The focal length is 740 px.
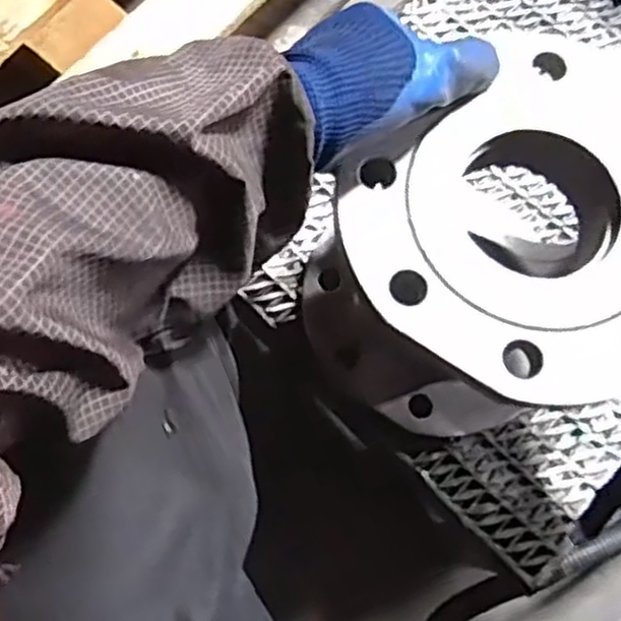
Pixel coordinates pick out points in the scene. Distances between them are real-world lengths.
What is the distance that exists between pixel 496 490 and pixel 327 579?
24.4cm

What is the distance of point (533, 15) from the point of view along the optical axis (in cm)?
68.5

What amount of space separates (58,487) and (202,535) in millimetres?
68

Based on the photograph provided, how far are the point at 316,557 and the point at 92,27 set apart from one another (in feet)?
1.838

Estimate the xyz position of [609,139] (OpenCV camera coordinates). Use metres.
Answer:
(0.155, -0.092, 0.412)

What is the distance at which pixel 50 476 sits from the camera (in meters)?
0.310

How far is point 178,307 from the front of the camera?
0.308m

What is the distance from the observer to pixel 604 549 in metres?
0.625

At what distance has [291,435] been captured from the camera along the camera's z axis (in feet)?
2.483

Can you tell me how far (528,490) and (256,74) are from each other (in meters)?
0.420

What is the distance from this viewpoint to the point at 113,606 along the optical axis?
0.319 metres

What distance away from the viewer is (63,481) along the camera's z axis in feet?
1.027

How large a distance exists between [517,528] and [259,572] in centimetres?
29.0

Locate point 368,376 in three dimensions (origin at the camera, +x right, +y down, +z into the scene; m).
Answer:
(0.039, 0.046, 0.561)

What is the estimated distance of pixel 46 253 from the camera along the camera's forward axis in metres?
0.211

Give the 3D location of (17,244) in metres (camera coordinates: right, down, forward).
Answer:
(-0.088, -0.020, 0.211)

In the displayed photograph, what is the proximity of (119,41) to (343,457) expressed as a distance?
0.452 metres

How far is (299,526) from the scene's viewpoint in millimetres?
756
